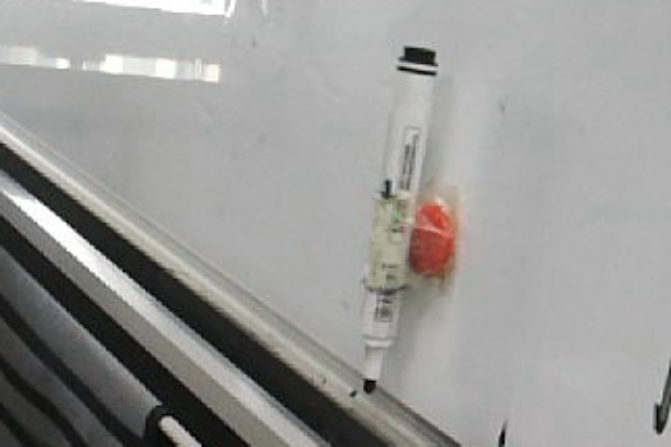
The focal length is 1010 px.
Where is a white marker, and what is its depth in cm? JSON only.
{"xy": [414, 86], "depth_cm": 37.0}
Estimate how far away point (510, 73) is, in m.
0.362
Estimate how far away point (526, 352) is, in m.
0.367
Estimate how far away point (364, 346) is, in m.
0.438
